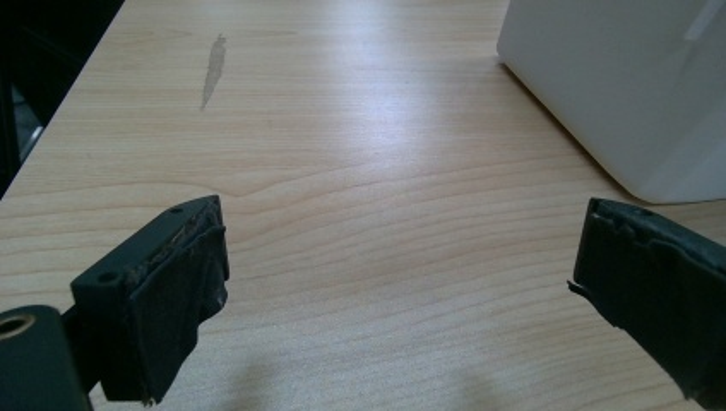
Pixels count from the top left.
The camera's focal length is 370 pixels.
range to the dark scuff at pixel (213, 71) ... 22.3 centimeters
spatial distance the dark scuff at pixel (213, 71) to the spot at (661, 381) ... 25.4 centimeters
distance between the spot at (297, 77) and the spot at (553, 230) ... 16.5 centimeters
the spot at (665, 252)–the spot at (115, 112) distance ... 22.7 centimeters
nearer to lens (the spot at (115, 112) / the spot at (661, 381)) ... the spot at (661, 381)
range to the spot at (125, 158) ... 16.7 centimeters
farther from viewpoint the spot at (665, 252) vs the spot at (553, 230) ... the spot at (553, 230)
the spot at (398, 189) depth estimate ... 16.7 centimeters
